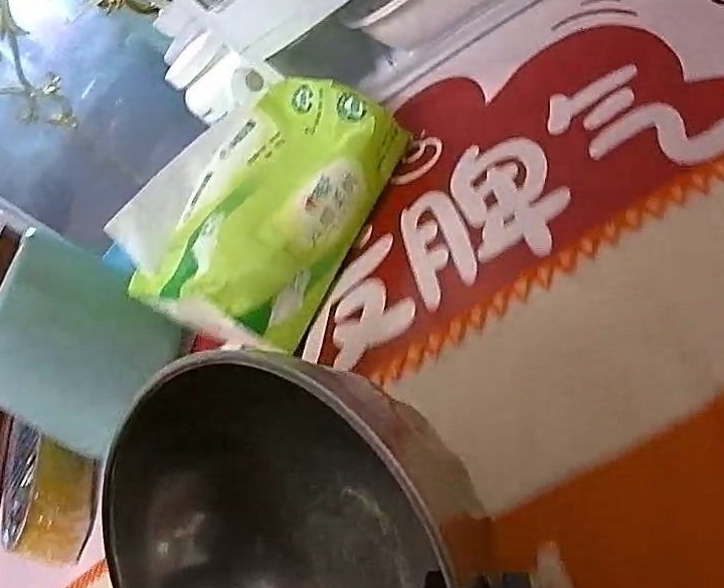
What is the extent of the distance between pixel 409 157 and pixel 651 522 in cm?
22.2

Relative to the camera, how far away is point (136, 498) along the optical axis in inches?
6.08

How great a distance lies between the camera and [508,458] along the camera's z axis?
18.0 cm

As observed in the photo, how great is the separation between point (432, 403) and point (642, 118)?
0.141 metres

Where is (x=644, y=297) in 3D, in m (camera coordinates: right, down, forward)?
(0.087, -0.001, 0.178)

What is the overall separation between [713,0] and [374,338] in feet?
0.741

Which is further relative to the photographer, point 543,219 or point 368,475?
point 543,219

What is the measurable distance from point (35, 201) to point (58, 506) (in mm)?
284

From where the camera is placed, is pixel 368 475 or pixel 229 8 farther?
pixel 229 8

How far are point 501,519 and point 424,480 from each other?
75 millimetres

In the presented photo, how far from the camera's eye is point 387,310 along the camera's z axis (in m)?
0.259

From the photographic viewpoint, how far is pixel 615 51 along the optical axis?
256 mm

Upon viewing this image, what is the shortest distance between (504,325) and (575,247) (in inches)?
1.48

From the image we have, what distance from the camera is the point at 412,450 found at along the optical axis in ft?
0.376

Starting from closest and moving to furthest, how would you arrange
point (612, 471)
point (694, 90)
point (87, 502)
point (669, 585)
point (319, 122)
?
point (669, 585)
point (612, 471)
point (694, 90)
point (319, 122)
point (87, 502)

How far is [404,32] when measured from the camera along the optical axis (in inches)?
13.01

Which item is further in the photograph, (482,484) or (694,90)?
(694,90)

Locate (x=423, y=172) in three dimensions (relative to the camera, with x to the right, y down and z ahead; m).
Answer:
(0.028, -0.060, 0.297)

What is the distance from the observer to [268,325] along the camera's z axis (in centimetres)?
27.4

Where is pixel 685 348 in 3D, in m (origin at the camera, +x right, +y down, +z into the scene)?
(0.093, 0.013, 0.160)

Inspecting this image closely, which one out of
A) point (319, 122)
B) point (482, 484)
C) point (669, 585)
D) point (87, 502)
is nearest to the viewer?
point (669, 585)

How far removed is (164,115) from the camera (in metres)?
0.514

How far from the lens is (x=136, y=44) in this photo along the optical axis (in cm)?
46.2
